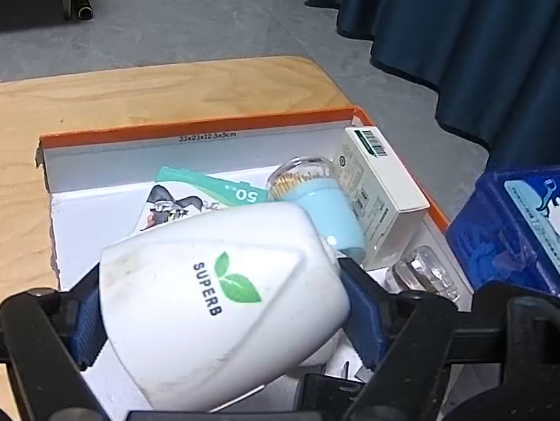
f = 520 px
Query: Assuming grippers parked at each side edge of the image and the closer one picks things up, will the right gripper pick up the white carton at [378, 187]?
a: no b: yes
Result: b
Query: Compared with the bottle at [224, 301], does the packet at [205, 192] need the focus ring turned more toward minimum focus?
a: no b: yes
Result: a
